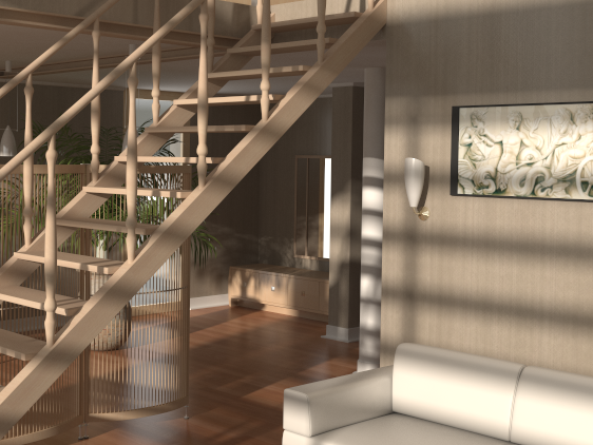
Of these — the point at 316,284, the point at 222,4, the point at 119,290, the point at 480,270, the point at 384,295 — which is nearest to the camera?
the point at 119,290

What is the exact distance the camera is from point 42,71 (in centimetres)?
800

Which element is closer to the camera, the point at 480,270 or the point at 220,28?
the point at 480,270

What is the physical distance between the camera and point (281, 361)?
7.86 m

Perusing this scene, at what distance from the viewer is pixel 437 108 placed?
524cm

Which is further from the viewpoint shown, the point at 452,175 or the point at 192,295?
the point at 192,295

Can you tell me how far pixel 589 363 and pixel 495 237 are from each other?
2.60 feet

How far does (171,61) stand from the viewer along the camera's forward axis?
6871 mm

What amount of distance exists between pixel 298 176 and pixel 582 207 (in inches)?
241

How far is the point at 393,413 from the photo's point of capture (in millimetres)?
4897

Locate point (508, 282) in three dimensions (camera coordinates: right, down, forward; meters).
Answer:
(1.11, 0.31, 4.97)

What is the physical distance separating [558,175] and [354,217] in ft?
13.4

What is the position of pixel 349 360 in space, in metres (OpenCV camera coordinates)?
(0.45, 1.16, 7.97)

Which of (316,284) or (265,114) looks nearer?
(265,114)

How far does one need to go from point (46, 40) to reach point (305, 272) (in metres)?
4.65

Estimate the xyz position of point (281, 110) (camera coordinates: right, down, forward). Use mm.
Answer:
(-81, -588, 4878)

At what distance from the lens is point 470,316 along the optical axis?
16.9 feet

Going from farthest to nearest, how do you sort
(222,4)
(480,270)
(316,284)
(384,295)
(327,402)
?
(316,284) > (222,4) > (384,295) > (480,270) > (327,402)

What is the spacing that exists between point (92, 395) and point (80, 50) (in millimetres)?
2524

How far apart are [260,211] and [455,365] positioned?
6568 millimetres

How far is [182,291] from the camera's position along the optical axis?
5.92 m

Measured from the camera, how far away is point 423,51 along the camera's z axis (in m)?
5.28

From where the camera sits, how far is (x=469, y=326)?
16.9 feet
